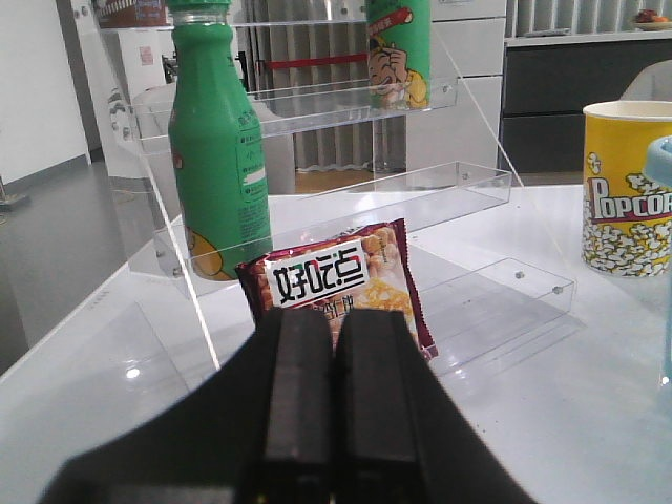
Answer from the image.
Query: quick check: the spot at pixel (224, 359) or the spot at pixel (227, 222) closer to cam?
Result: spot at pixel (227, 222)
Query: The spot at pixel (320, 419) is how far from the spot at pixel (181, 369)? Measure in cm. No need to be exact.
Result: 42
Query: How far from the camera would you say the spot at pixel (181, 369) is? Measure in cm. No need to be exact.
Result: 46
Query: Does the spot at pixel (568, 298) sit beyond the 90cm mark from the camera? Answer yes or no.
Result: No
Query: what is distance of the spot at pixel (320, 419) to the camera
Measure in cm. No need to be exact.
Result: 8
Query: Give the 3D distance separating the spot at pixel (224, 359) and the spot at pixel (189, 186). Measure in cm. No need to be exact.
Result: 18
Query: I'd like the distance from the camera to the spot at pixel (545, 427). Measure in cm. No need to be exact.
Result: 37
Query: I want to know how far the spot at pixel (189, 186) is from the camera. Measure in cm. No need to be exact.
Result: 37
